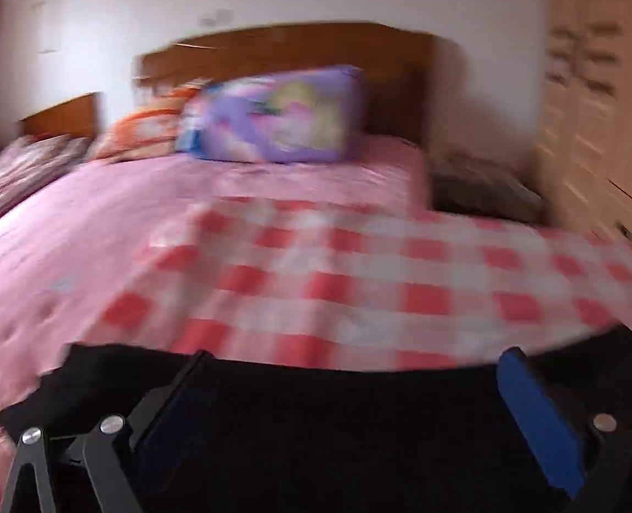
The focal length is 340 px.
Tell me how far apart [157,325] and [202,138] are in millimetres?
1038

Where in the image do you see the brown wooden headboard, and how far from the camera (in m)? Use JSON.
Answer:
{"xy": [305, 44], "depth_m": 1.472}

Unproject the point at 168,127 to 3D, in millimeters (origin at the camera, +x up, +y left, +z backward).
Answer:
(569, 675, -1335)

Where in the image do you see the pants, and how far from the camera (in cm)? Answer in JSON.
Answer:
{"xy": [360, 445], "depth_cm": 22.1}

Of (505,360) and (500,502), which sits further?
(500,502)

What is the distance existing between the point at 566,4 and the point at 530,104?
62.0 cm

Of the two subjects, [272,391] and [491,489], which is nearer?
[491,489]

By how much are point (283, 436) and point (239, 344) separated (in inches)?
4.80

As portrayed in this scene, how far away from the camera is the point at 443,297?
372 millimetres

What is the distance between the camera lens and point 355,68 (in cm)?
123.1

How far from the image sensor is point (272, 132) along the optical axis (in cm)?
112.1

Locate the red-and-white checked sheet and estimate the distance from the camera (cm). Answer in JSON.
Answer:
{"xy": [415, 292], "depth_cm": 38.4}

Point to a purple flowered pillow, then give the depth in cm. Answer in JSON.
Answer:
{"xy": [272, 115], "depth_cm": 111.2}

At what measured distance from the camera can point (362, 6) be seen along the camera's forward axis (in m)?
1.38

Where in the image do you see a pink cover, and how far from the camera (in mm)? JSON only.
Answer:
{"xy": [113, 225], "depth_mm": 791}

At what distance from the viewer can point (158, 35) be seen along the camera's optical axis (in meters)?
1.69

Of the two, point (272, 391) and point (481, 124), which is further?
point (481, 124)

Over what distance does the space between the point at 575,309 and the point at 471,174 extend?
122.0 centimetres

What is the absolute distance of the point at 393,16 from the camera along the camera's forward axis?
136.6cm

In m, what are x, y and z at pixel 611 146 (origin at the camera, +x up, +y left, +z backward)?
(0.387, -0.985, -0.771)

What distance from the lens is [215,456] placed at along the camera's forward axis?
0.705 feet

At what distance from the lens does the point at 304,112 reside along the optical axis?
3.575 feet
